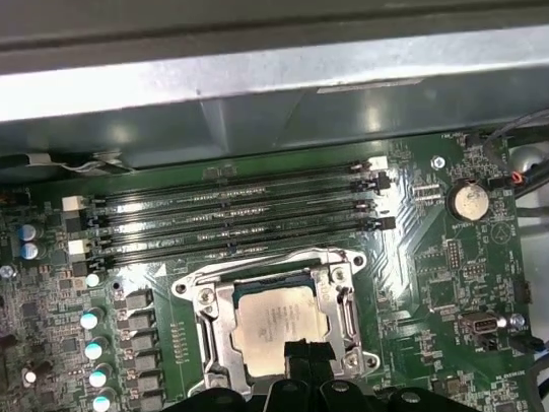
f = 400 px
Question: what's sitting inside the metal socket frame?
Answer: the cpu

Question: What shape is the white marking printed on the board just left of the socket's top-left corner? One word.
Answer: triangle

Question: What width must the gripper clear to close on the coin battery at (467, 201)? (in mm) Answer in JSON.
Answer: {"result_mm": 24}

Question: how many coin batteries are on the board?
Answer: There is one coin battery.

